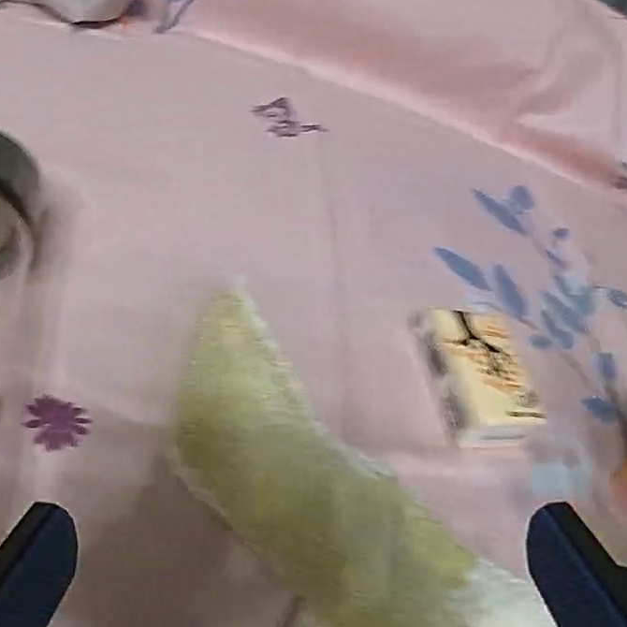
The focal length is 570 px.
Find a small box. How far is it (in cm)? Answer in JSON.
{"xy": [487, 393], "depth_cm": 26.9}
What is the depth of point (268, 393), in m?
0.209
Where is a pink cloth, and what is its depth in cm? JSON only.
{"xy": [315, 114], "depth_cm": 42.4}
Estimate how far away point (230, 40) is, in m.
0.490
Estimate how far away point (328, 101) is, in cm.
44.9
